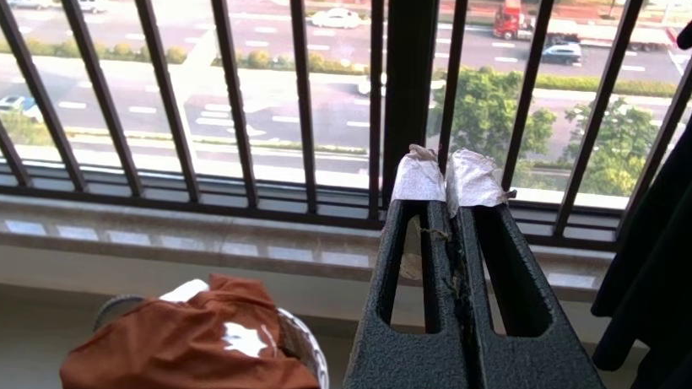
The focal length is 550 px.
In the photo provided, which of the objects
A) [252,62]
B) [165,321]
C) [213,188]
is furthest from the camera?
[213,188]

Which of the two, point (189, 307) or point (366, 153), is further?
point (366, 153)

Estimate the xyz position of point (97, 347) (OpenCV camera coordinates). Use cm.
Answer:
(-35.8, 22.2, 84.3)

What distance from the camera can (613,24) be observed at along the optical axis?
0.804 meters

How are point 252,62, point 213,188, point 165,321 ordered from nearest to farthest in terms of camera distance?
point 165,321 → point 252,62 → point 213,188

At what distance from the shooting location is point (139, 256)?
120.4cm

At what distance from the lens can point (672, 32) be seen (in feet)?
2.645

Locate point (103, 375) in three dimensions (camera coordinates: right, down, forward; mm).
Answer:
(-333, 252, 802)

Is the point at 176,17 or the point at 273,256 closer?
the point at 176,17

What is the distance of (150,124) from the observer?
3.701ft

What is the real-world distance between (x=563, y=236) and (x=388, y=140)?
0.407m

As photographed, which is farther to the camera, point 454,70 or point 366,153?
point 366,153

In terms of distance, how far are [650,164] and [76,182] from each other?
114.9 cm

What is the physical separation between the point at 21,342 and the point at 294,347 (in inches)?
30.79

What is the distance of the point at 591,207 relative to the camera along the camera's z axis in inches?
43.07

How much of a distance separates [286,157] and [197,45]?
279 mm

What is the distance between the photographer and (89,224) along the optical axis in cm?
123.8

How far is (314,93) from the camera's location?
1012 millimetres

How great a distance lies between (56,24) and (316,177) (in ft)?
1.765

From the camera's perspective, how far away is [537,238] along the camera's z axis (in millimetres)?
1091

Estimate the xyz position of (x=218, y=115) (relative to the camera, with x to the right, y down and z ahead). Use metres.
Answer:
(-0.239, -0.152, 1.081)

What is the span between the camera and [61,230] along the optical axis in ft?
4.023

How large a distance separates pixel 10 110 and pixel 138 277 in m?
0.427
